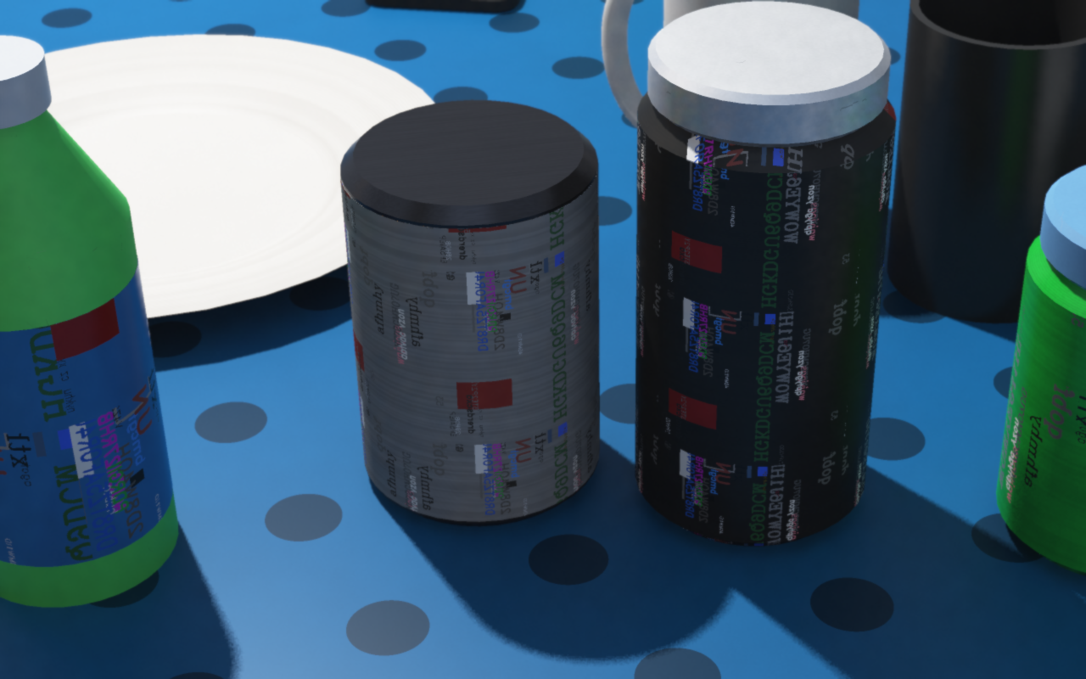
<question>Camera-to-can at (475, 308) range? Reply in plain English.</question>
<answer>Approximately 21.3 inches.</answer>
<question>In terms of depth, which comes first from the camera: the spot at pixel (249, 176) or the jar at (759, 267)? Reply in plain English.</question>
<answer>The jar at (759, 267) sits closer.</answer>
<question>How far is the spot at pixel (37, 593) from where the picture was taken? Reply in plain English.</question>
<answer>21.9 inches.</answer>
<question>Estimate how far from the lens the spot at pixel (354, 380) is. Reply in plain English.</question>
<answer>Somewhere near 25.8 inches.</answer>
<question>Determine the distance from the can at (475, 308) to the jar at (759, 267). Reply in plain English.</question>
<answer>roughly 3.2 inches</answer>
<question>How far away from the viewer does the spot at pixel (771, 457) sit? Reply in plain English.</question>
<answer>Somewhere near 21.7 inches.</answer>
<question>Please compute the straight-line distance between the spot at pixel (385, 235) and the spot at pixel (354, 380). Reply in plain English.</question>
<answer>It's about 5.0 inches.</answer>
